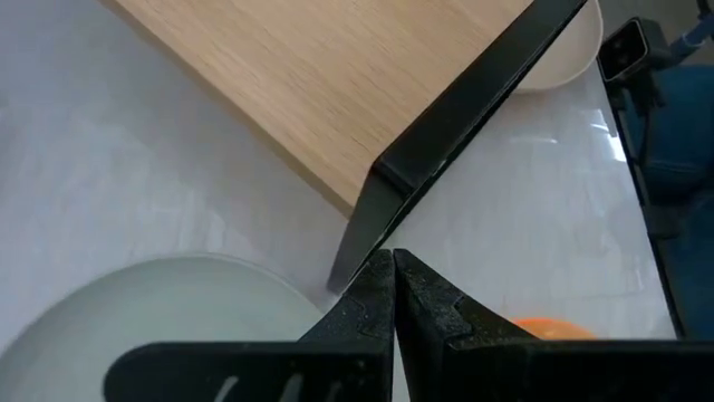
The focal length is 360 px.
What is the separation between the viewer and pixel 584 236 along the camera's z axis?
29.6 cm

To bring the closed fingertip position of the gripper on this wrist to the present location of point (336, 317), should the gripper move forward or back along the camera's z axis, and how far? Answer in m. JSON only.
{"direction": "back", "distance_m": 0.045}

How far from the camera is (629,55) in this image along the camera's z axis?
1.090 ft

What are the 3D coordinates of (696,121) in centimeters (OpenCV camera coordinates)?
(54.6, -13.5, 57.9)

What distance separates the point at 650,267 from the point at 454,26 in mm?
286

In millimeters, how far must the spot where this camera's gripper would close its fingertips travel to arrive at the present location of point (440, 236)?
172

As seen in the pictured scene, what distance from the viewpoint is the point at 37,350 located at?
0.643 ft

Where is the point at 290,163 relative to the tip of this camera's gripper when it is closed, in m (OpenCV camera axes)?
(-0.033, -0.033, 0.009)

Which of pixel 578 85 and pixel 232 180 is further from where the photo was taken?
pixel 578 85

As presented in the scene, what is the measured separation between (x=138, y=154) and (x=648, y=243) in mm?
413

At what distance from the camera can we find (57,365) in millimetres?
199

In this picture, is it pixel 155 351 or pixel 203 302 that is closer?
pixel 155 351

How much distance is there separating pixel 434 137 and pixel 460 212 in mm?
212

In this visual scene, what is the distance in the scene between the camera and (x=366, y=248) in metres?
0.119

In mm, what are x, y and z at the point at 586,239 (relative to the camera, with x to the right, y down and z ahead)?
(187, 29, 296)

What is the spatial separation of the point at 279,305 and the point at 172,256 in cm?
7.2

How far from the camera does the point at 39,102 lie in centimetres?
25.2

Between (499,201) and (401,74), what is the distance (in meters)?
0.195

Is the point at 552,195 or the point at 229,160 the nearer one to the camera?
the point at 229,160

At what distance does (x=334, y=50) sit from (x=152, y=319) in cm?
19.5

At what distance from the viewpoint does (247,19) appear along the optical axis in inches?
4.89

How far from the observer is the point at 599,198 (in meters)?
0.311

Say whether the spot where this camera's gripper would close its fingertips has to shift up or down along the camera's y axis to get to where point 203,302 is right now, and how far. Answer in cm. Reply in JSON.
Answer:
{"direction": "down", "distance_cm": 4.2}

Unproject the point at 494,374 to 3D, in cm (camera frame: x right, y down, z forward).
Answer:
(1.6, 2.0, 4.2)

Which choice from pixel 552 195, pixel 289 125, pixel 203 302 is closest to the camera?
pixel 289 125

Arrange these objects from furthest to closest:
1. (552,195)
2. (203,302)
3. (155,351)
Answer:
1. (552,195)
2. (203,302)
3. (155,351)

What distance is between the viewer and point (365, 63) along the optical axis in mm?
128
